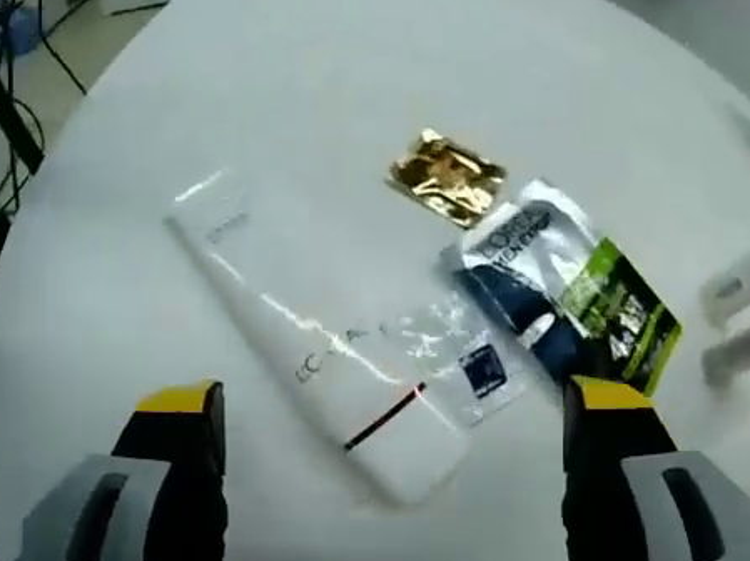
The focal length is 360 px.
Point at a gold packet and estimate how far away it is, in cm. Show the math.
Position in the image: (443, 174)
Opposite edges: (407, 155), (491, 202)
Size in the image = √((491 - 407)² + (202 - 155)²) = 96 px
Physical size ≈ 6.2 cm
Depth = focal length × physical size / size in the image = 360 × 6.2 / 96 = 23.2 cm
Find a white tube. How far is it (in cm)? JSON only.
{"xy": [284, 294], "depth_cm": 16.5}
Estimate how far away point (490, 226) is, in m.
0.204
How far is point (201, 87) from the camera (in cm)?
23.6
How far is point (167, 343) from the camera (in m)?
0.142
